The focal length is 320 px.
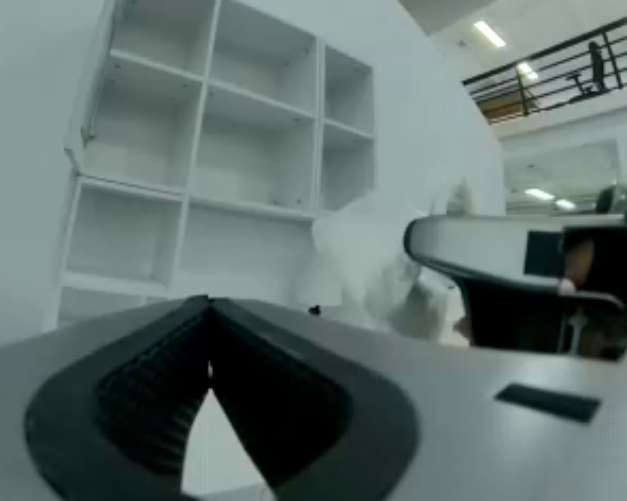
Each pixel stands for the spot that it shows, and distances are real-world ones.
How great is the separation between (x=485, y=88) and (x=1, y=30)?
4.815 m

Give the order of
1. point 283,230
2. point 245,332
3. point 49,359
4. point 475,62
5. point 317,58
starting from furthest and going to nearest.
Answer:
point 475,62 > point 283,230 > point 317,58 > point 245,332 > point 49,359

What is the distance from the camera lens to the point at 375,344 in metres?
0.093

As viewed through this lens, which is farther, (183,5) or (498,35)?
(498,35)

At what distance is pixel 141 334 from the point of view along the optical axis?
0.275ft

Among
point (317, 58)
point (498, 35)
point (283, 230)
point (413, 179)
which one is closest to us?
point (317, 58)

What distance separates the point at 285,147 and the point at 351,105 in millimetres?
374

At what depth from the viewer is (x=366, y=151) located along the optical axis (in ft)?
4.019

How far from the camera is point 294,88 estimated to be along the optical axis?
109.3cm

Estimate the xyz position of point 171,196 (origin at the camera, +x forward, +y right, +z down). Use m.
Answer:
(0.733, -0.345, -0.120)

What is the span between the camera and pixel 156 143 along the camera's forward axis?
0.899m

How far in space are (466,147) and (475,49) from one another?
3.699 metres

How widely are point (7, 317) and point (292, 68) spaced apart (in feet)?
4.327

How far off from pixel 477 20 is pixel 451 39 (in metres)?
0.498

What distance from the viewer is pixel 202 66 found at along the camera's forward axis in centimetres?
76.2

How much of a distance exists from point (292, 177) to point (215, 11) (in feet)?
1.984

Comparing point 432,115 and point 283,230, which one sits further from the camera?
point 432,115

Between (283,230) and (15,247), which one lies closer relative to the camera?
(15,247)

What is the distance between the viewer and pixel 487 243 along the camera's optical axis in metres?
0.158

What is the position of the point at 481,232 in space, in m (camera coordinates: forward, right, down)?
(0.161, 0.081, -0.005)

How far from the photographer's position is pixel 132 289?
73.3 cm

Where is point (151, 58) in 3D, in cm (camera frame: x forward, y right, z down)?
(83.6, -52.0, -62.7)

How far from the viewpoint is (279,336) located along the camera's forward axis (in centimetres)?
9.5
